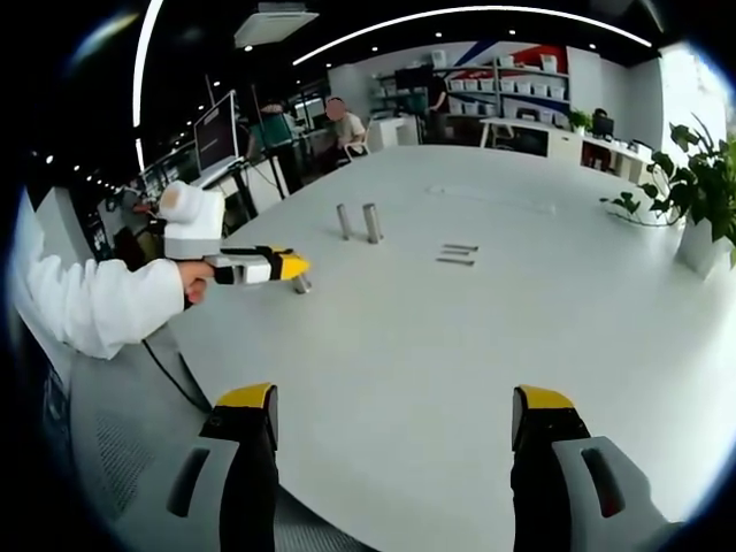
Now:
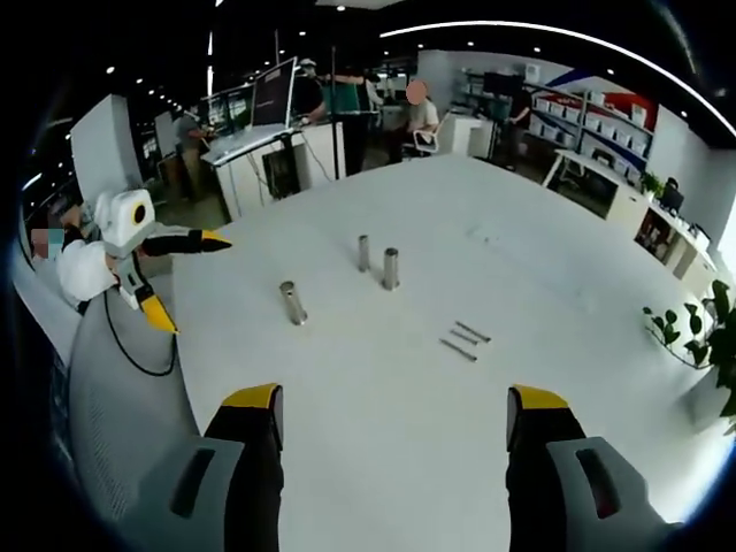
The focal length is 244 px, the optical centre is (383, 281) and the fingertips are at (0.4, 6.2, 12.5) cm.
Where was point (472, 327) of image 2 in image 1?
[459, 244]
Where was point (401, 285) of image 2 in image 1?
[385, 238]
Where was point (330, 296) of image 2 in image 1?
[326, 264]
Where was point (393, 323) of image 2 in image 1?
[391, 262]
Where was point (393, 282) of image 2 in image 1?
[377, 235]
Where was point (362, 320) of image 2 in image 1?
[362, 269]
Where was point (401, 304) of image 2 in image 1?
[391, 250]
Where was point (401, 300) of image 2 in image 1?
[390, 248]
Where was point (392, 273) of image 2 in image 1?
[374, 225]
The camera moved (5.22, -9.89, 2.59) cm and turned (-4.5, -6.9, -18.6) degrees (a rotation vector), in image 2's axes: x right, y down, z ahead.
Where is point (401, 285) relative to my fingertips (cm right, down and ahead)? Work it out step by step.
Match in image 1: (385, 238)
Lens distortion: small
Corrected for the turn = (385, 238) rotated by (4.5, 6.9, 18.6) degrees = (432, 225)
Parallax in y = 225 − 285 = -60 px
Pixels from centre = 225 − 281 = -56 px
Depth = (focal length × move down − pixels from centre × move ahead) ÷ parallax = (244 × (-9.89) − (-56) × 2.59) ÷ (-60) = (-2413.16 − (-145.04)) ÷ (-60) = -2268.12 ÷ (-60) = 37.8 cm
Right of the camera = (x − centre x) × depth ÷ focal length = (401 − 383) × 37.8 ÷ 244 = 2.8 cm
Down from the camera = (y − centre y) × depth ÷ focal length = (285 − 281) × 37.8 ÷ 244 = 0.6 cm
From the fingertips = (right, down, depth) − fingertips = (2.8, 0.6, 37.8) − (0.4, 6.2, 12.5) = (2.4, -5.6, 25.3) cm
Between the fingers? no
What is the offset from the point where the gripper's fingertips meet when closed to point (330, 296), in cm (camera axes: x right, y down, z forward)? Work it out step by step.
Match in image 1: (326, 264)
Lens distortion: small
Corrected for the turn = (326, 264) rotated by (4.5, 6.9, 18.6) degrees = (367, 233)
Parallax in y = 233 − 296 = -63 px
Pixels from centre = 233 − 281 = -48 px
Depth = (focal length × move down − pixels from centre × move ahead) ÷ parallax = (244 × (-9.89) − (-48) × 2.59) ÷ (-63) = (-2413.16 − (-124.32)) ÷ (-63) = -2288.84 ÷ (-63) = 36.3 cm
Right of the camera = (x − centre x) × depth ÷ focal length = (330 − 383) × 36.3 ÷ 244 = -7.9 cm
Down from the camera = (y − centre y) × depth ÷ focal length = (296 − 281) × 36.3 ÷ 244 = 2.2 cm
From the fingertips = (right, down, depth) − fingertips = (-7.9, 2.2, 36.3) − (0.4, 6.2, 12.5) = (-8.3, -4.0, 23.8) cm
Between the fingers? no
